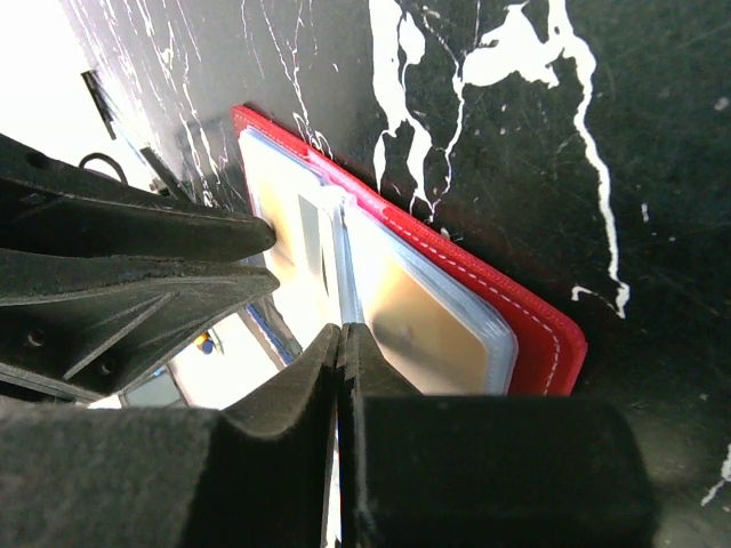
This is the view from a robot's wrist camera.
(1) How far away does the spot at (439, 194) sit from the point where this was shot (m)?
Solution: It's roughly 0.102 m from the lens.
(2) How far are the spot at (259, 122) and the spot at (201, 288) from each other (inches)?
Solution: My estimate is 2.5 in.
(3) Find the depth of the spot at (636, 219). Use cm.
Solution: Around 6.6 cm.
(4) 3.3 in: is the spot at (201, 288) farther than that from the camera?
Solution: yep
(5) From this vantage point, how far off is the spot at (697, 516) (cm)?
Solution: Looks like 8.3 cm.
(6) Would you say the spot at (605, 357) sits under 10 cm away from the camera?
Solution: yep
